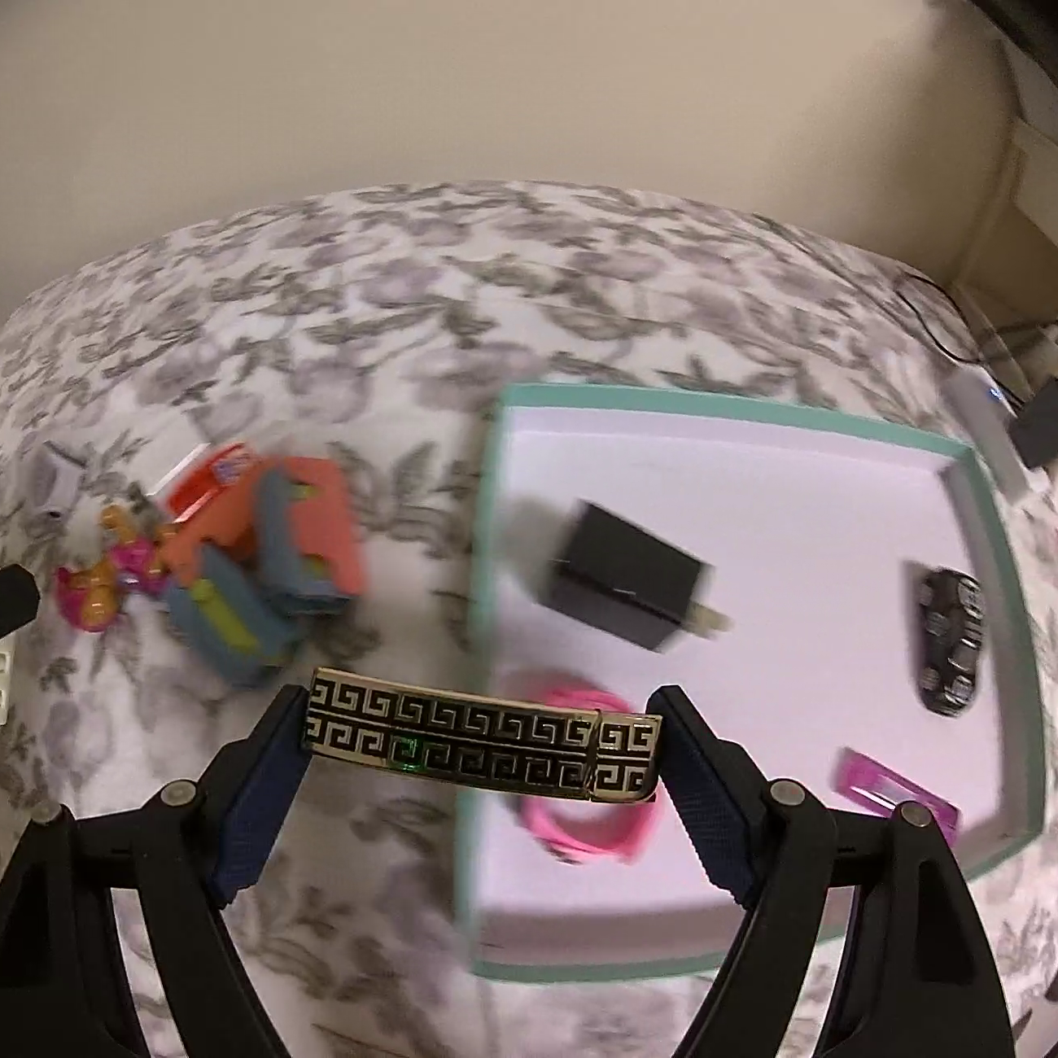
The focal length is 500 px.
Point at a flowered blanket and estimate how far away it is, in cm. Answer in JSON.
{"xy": [332, 276], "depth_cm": 30.9}
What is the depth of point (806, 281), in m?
0.285
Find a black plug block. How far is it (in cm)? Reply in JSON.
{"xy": [621, 574], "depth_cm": 15.5}
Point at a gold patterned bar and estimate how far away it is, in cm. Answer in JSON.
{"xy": [480, 733], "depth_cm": 10.0}
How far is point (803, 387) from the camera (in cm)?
23.5
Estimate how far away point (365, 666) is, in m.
0.190
